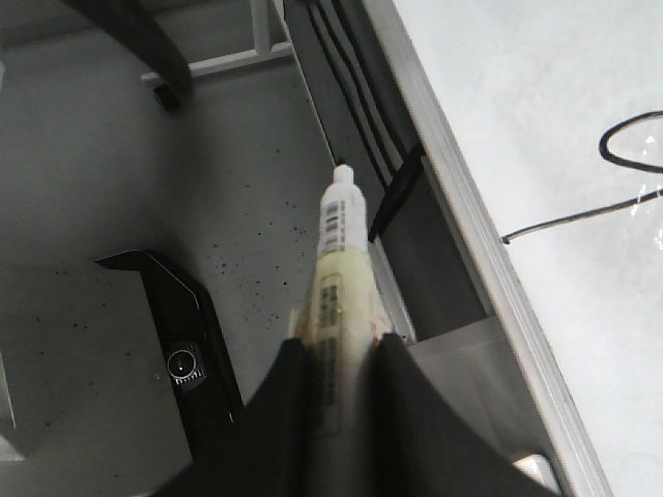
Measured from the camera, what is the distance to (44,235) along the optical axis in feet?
3.667

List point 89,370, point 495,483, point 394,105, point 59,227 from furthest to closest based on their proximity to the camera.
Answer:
point 59,227, point 89,370, point 394,105, point 495,483

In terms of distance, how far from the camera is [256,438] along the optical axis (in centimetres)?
7.4

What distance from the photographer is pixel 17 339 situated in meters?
0.556

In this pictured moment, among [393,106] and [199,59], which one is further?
[199,59]

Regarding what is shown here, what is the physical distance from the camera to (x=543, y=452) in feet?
1.333

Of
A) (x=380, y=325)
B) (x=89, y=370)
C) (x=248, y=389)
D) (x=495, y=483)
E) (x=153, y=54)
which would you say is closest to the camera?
(x=495, y=483)

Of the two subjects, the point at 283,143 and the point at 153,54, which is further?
the point at 283,143

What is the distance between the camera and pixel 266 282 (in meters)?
1.119

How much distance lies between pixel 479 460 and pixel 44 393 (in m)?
0.613

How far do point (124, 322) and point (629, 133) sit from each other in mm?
727

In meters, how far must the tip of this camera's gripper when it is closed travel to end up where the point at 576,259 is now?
0.200

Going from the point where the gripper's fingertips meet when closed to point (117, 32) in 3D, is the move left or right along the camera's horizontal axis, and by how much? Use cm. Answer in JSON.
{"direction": "left", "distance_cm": 6.1}

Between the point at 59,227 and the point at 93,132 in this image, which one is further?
the point at 93,132

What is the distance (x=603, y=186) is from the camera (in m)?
0.260

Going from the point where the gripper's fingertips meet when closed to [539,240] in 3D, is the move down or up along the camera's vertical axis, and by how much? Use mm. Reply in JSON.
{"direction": "up", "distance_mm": 30}

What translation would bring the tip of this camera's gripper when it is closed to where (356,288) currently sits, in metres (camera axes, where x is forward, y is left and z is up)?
(0.005, -0.004, 0.020)

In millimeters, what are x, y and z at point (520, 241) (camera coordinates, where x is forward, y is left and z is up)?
(290, -105, -2)

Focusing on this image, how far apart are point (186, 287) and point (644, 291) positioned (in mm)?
852

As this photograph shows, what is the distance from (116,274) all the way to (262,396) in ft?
2.634

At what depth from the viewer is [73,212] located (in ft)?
3.739

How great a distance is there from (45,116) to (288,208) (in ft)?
2.016

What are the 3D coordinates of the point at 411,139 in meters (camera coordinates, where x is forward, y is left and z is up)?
(0.446, -0.067, 0.087)

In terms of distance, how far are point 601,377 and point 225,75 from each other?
117.2 cm

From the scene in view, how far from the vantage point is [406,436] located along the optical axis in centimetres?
7.5

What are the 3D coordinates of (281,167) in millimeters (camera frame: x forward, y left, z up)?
(1202, 129, 168)

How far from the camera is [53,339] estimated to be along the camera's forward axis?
61.1 cm
